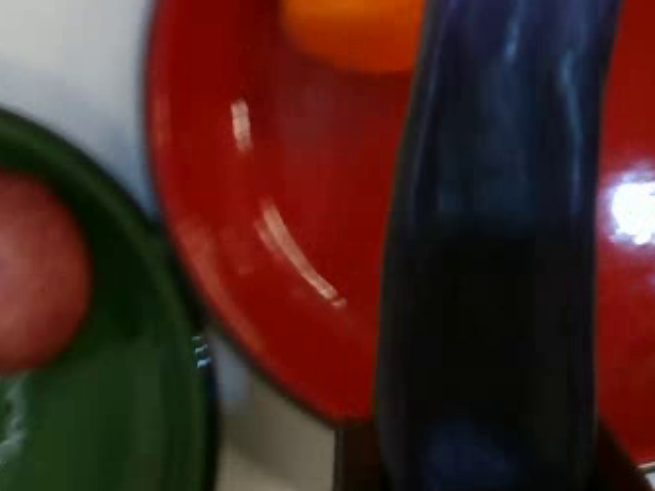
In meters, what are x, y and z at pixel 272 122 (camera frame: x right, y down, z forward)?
(-0.018, -0.041, 0.397)

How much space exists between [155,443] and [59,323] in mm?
56

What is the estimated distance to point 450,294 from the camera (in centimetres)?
15.9

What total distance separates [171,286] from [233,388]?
47 millimetres

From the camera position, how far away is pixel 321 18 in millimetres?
357

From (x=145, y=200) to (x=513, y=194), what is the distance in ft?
0.863

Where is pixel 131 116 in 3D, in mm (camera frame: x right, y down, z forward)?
(-68, -45, 410)

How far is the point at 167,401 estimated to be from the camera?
1.282 ft

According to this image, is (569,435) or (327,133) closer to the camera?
(569,435)

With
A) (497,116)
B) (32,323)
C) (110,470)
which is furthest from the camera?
(110,470)

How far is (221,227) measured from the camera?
38.3 cm

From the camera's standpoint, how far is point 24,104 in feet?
1.367

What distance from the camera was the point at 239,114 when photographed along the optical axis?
1.295ft

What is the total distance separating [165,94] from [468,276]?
231 millimetres

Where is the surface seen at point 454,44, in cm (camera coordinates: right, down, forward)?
(1.7, -2.7, 15.8)

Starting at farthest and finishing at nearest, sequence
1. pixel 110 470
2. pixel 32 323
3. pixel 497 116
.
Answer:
1. pixel 110 470
2. pixel 32 323
3. pixel 497 116

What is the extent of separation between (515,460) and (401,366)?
0.019m

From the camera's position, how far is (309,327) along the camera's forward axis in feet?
1.264

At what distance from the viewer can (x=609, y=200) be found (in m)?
0.384

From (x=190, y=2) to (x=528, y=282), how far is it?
241mm

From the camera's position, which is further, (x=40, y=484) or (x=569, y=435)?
(x=40, y=484)

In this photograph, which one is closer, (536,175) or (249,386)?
(536,175)

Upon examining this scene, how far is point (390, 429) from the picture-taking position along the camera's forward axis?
0.164 meters
